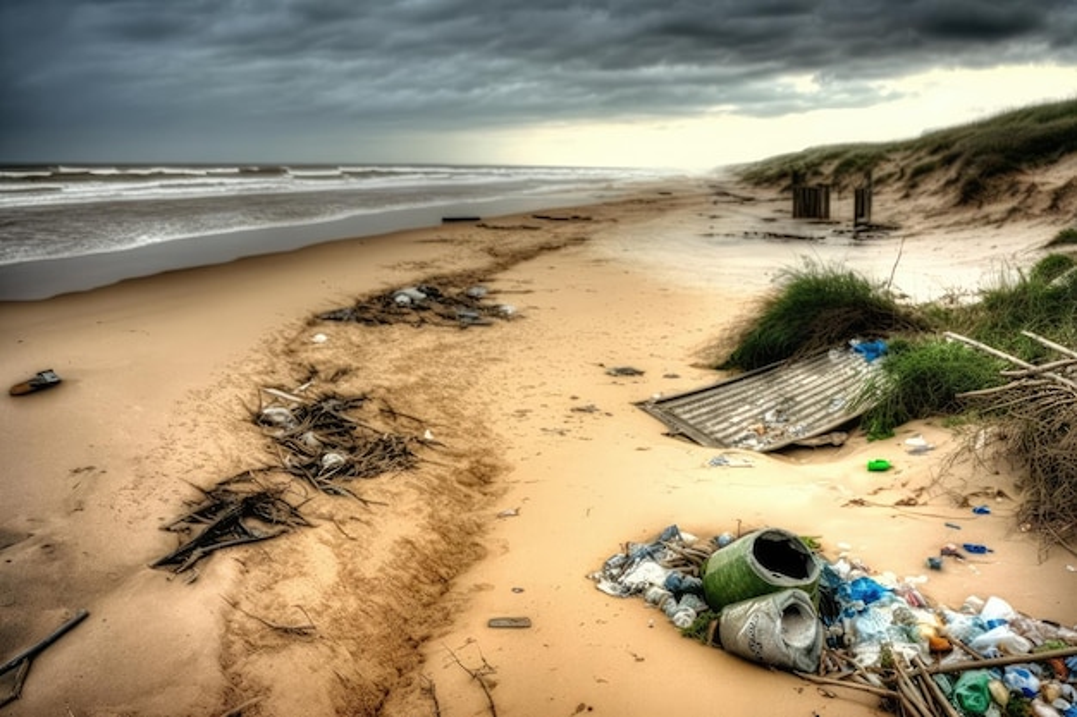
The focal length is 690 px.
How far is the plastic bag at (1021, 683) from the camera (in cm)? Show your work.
Endpoints: (1004, 680), (1039, 680)
Actual span ~ 15.5 cm
Apparent span = 1039 - 1004 = 35 px
Distance = focal length * actual span / apparent span = 690 * 15.5 / 35 = 305.6 cm
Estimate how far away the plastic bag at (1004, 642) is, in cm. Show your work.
Endpoints: (969, 645), (1030, 641)
Actual span ~ 28.9 cm
Apparent span = sqrt((1030 - 969)**2 + (645 - 641)**2) = 61 px
Distance = focal length * actual span / apparent span = 690 * 28.9 / 61 = 326.9 cm
